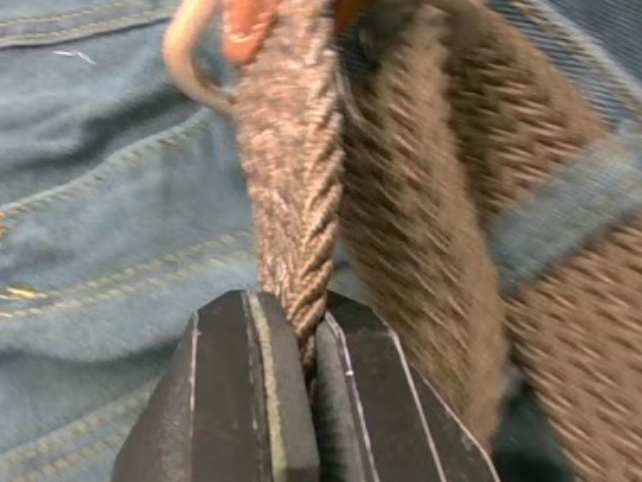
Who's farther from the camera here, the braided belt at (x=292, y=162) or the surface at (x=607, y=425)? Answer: It would be the surface at (x=607, y=425).
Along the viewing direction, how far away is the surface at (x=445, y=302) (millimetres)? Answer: 113 millimetres from the camera.
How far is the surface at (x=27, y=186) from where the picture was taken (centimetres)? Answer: It's roughly 21.4 centimetres from the lens.
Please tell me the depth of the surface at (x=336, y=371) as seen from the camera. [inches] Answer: Its depth is about 2.9 inches.
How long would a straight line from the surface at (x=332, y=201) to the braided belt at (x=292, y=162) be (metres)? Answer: About 0.011 metres, straight-line.
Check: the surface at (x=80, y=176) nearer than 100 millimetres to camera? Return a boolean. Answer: False
